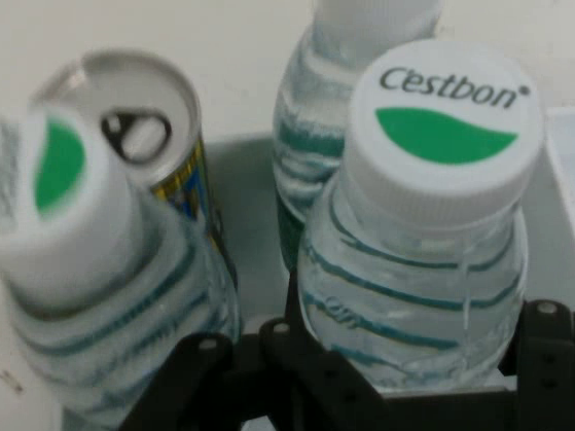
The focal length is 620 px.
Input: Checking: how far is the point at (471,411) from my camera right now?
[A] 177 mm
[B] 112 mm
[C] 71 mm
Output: [B] 112 mm
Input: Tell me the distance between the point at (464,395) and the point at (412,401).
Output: 10 mm
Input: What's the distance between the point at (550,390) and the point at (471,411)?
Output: 14 mm
